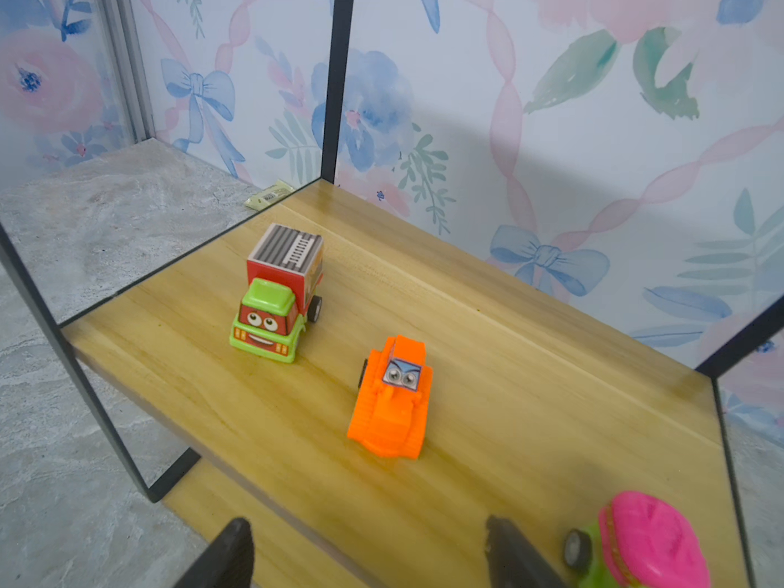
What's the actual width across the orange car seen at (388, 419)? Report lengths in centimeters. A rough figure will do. Approximately 3 centimeters.
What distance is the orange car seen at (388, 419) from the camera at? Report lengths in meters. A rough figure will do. Roughly 0.14 meters from the viewpoint.
